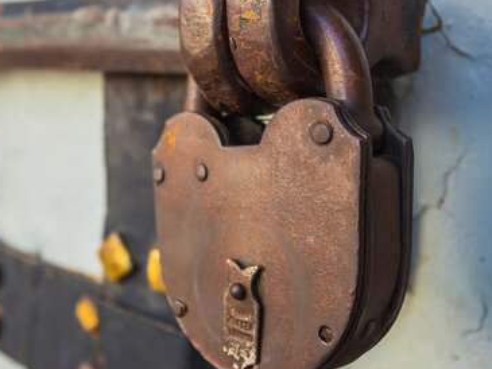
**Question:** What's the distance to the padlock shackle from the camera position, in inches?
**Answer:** 12.3 inches

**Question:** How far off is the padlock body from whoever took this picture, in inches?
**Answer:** 12.5 inches

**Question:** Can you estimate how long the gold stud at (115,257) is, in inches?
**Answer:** 1.1 inches

